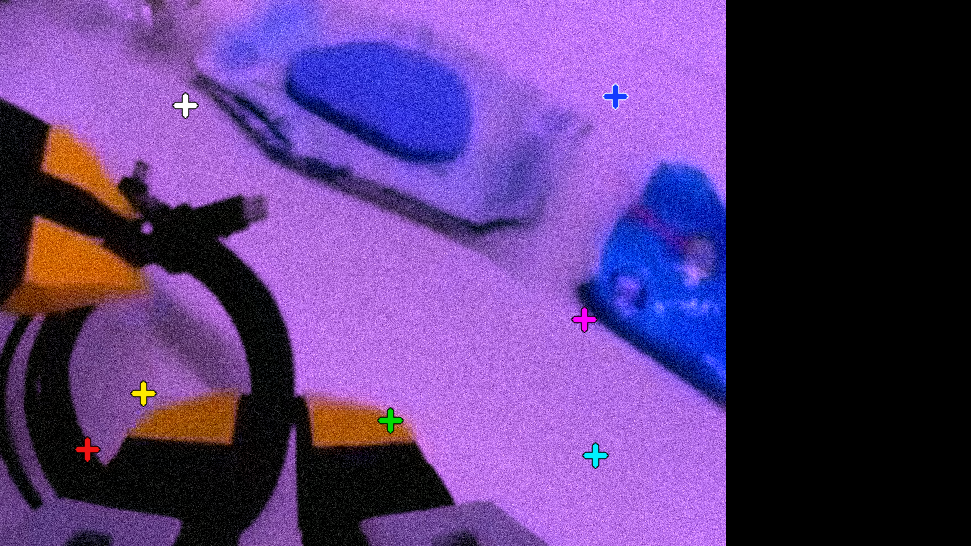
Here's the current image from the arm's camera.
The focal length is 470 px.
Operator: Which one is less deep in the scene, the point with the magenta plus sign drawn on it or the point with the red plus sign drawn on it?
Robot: The point with the red plus sign drawn on it.
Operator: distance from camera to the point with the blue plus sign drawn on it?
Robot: Roughly 25.9 cm.
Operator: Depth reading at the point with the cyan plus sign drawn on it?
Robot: Roughly 15.0 cm.
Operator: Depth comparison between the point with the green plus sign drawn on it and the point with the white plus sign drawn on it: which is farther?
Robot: The point with the white plus sign drawn on it.
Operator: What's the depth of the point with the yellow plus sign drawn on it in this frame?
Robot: Roughly 15.7 cm.
